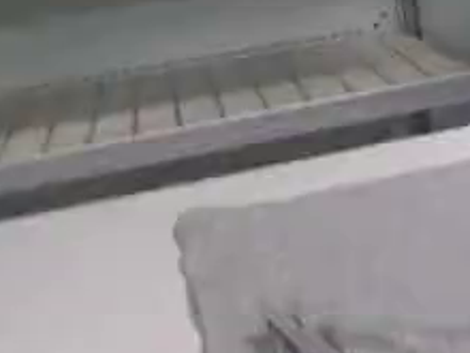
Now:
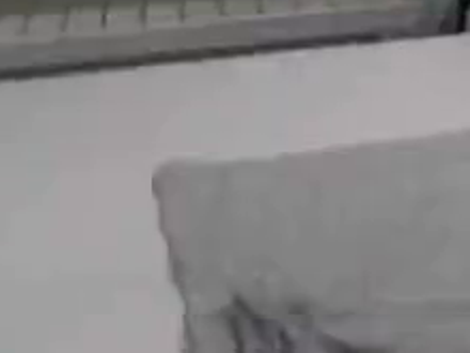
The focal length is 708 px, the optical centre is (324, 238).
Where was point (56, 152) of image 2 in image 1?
[81, 314]
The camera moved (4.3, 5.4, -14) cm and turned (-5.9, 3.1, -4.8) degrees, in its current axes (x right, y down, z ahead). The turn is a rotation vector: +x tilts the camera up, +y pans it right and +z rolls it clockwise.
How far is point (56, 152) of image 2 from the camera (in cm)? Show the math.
Same point in image 1: (81, 314)
Lens distortion: small
Corrected for the turn = (81, 314) rotated by (5.9, -3.1, 4.8) degrees = (36, 219)
Disparity in y = 219 - 152 = 67 px
Pixels from centre = 219 - 238 = -19 px
Depth = (focal length · move down - pixels from centre · move ahead) / disparity = (708 · 5.4 - (-19) · (-14)) / 67 = (3823.2 - 266) / 67 = 3557.2 / 67 = 53.1 cm
